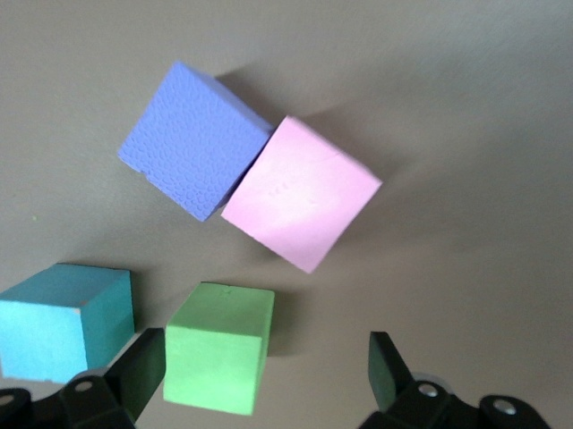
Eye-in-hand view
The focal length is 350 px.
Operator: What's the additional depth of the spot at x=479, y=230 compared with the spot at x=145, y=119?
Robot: 6.1 centimeters
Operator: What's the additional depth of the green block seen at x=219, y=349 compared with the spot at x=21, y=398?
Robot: 11.6 centimeters
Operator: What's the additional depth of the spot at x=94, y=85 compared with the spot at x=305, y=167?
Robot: 5.5 centimeters
